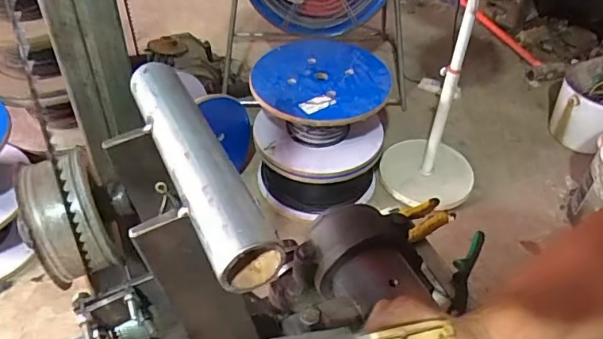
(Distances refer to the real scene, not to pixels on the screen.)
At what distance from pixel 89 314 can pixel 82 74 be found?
16.7 centimetres

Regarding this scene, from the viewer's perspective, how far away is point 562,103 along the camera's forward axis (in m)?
1.790

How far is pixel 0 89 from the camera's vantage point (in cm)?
146.7

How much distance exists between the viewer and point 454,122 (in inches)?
77.39

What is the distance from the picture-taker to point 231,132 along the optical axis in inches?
61.70

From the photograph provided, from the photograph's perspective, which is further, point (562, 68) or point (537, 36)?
point (537, 36)

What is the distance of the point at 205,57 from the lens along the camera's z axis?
1.966m

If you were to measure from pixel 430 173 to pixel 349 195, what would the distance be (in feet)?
0.929

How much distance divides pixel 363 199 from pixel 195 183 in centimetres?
141.8

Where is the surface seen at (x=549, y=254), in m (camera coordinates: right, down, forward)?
(0.210, 0.072, 0.416)

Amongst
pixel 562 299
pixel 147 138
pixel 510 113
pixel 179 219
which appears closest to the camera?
pixel 179 219

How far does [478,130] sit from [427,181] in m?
0.464

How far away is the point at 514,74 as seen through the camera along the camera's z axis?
2.270 metres

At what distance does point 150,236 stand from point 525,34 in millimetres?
2546

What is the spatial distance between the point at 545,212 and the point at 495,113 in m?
0.587

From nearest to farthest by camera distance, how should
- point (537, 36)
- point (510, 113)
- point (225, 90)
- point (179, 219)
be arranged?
1. point (179, 219)
2. point (225, 90)
3. point (510, 113)
4. point (537, 36)

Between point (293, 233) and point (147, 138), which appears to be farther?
point (293, 233)

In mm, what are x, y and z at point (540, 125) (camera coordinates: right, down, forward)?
(1037, -191, 2131)

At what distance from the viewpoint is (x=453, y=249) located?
1507 mm

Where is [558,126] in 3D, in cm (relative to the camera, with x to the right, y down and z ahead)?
(96.6, -16.2, 184.4)

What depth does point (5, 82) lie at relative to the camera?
1.447 metres

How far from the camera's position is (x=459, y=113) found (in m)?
2.050

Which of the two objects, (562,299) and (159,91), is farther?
(562,299)
